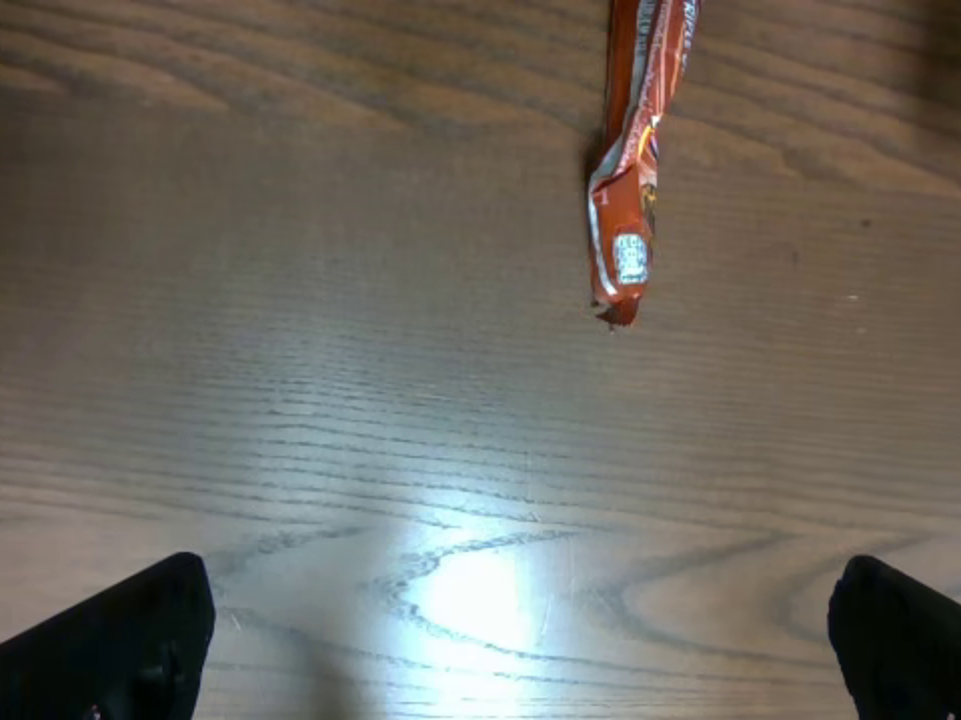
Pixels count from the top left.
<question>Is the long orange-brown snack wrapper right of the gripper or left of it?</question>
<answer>Right.</answer>
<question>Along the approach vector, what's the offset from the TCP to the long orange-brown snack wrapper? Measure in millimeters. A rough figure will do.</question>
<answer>199 mm.</answer>
